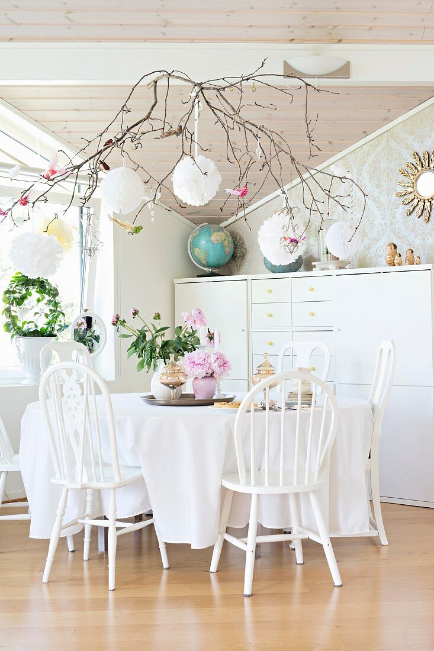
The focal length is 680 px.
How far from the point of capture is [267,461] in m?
2.77

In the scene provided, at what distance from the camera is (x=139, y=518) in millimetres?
3859

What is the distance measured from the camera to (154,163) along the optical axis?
4.99m

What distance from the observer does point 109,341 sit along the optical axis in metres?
5.28

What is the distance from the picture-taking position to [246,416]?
3.04m

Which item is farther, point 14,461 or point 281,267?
point 281,267

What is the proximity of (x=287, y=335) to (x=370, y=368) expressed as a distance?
73 cm

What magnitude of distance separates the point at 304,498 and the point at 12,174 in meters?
1.91

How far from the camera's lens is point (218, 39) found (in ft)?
11.9

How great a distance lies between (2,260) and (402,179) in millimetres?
2915

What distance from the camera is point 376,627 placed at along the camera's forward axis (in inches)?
97.3

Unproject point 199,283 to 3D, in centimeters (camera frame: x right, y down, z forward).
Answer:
(-14, -34, 550)

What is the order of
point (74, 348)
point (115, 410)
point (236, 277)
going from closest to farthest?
point (115, 410), point (74, 348), point (236, 277)

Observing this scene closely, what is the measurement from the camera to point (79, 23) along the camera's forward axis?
3.47 metres

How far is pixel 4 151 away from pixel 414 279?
2978mm

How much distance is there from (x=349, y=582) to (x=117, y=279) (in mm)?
3056

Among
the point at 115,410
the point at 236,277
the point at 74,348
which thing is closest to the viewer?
the point at 115,410

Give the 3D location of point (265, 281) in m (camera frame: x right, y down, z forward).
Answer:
(0.37, -0.33, 5.10)

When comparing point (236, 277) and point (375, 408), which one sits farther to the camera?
point (236, 277)

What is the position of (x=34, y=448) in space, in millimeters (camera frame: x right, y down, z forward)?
(-903, 611, 3348)

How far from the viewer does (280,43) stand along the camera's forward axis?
366 cm

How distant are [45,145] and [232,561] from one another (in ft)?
10.5

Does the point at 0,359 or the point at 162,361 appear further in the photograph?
the point at 0,359
